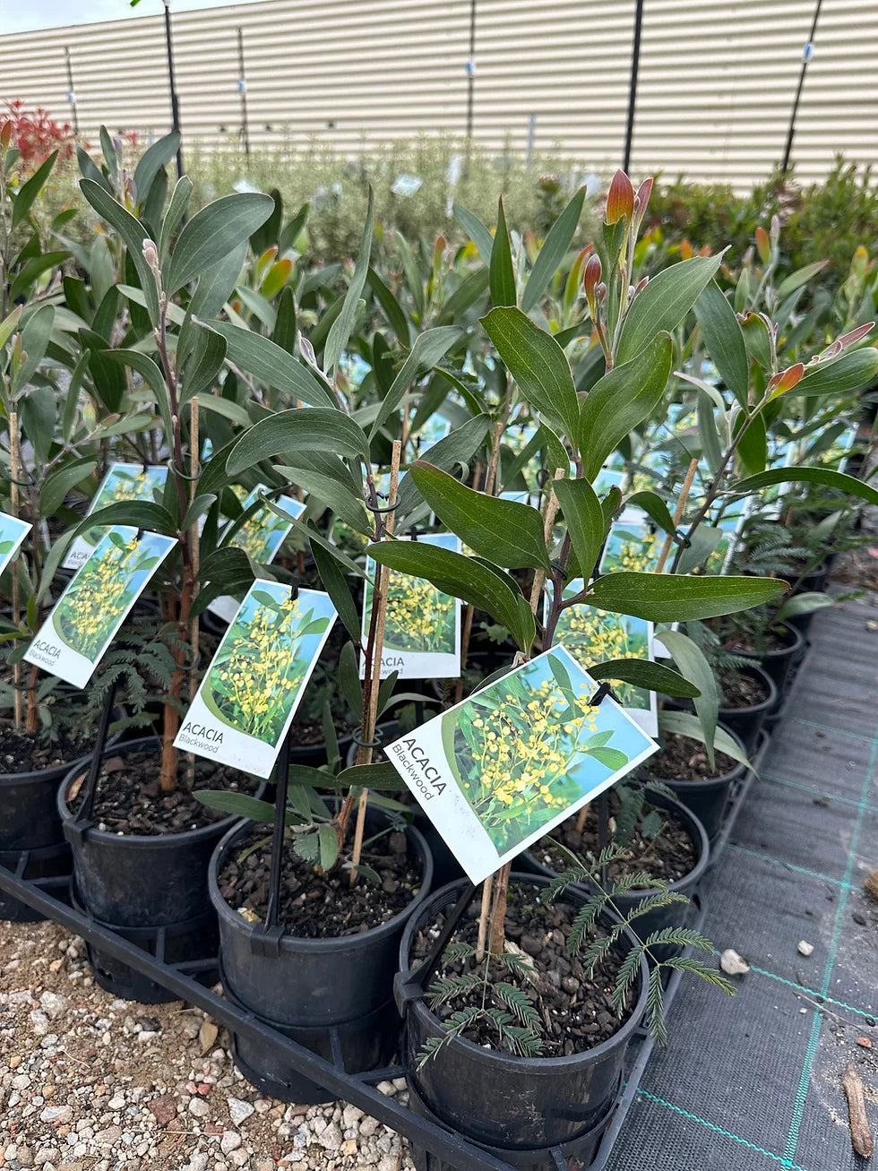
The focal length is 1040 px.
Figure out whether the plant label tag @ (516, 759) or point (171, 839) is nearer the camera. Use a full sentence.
Between the plant label tag @ (516, 759) and point (171, 839), the nearer to the camera turns out to be the plant label tag @ (516, 759).
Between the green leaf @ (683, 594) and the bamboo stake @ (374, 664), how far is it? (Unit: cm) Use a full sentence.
Going straight from the bamboo stake @ (374, 664) to the green leaf @ (683, 594) covers 22.5 centimeters.
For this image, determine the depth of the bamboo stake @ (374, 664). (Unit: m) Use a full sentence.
Looking through the camera, the bamboo stake @ (374, 664) is about 0.680 meters away.
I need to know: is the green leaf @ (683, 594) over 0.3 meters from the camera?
yes
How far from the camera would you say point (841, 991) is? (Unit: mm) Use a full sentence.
The depth of point (841, 991) is 877 millimeters.
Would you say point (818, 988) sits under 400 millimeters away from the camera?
no
